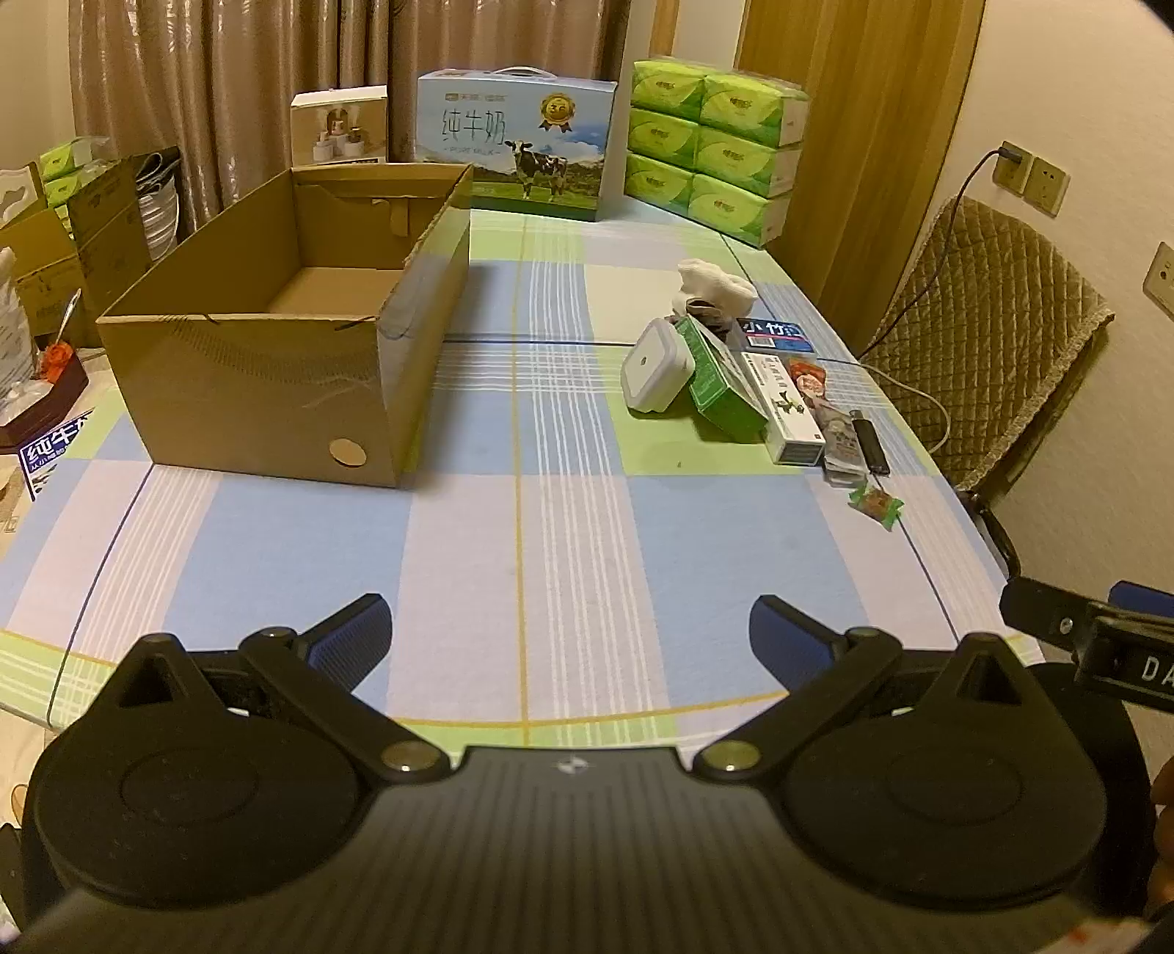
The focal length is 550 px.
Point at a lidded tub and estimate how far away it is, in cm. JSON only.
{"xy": [655, 375], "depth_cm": 41.3}
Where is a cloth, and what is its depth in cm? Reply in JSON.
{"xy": [716, 283], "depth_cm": 49.0}
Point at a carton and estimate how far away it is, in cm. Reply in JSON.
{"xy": [294, 323], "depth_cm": 26.0}
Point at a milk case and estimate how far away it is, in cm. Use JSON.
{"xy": [518, 144], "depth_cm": 66.3}
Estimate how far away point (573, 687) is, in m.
0.273
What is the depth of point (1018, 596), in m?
0.147
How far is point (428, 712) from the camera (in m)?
0.252
